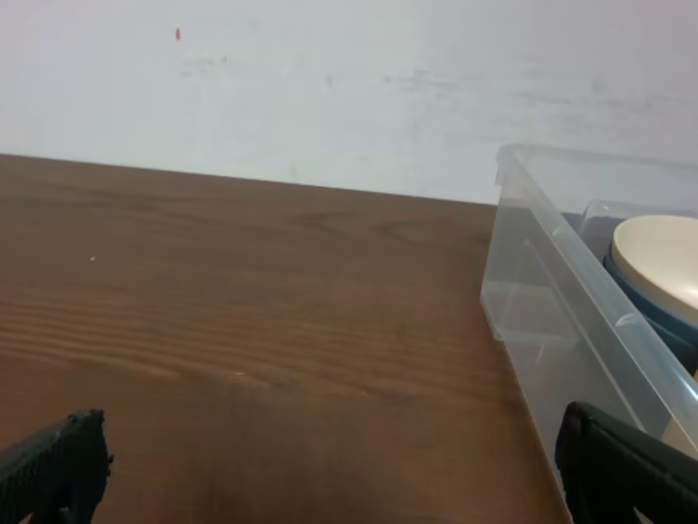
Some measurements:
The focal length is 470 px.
The depth at the surface at (160, 168) is 0.620 m.
Relative to the camera, the surface at (380, 316) is deeper than the surface at (82, 459) by 0.328 m.
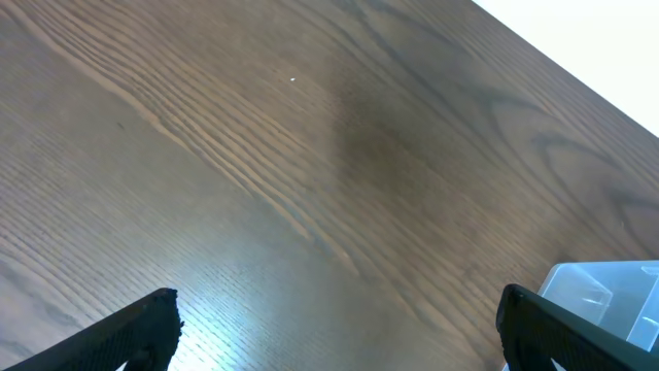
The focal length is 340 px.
The depth at the surface at (308, 276) is 0.344 m.
Relative to the camera, the surface at (578, 82) is deeper than the surface at (209, 121) by 0.075 m.
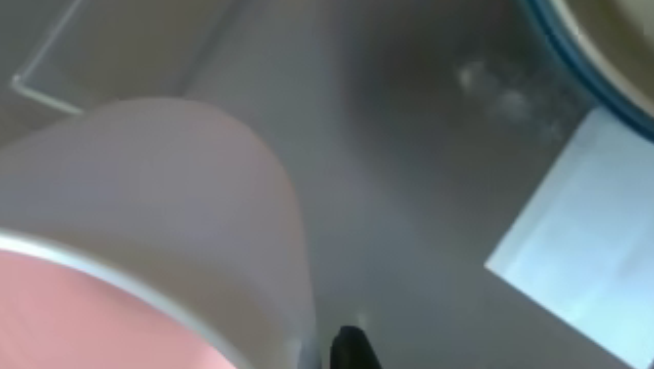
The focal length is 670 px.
The depth at the surface at (64, 37) is 0.279 m.
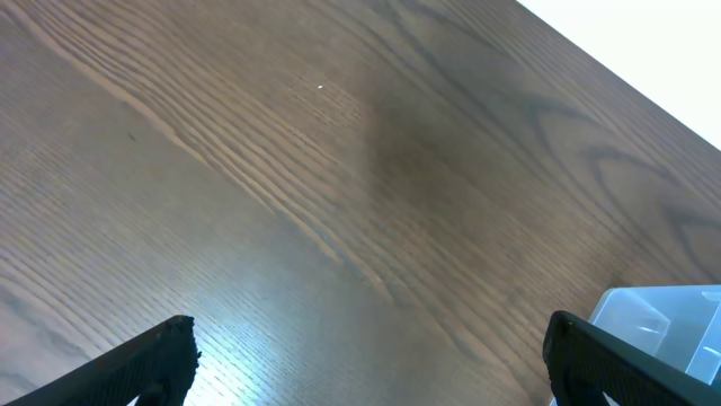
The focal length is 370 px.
The depth at the surface at (217, 347) is 0.323 m.
